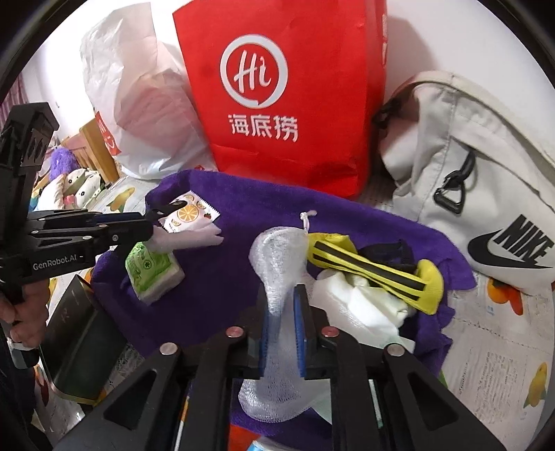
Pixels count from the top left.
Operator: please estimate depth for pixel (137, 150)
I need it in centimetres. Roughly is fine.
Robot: I'd say 26 cm.
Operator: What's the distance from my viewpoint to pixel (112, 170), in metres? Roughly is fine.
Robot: Roughly 0.66 m from the viewpoint.
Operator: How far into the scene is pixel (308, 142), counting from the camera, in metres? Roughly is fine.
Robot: Around 0.20 m.
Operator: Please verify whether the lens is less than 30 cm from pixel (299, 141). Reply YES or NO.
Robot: YES
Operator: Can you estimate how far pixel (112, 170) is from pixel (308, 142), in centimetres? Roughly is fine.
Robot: It comes to 90 cm.
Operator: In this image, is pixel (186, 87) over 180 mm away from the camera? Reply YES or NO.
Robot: YES
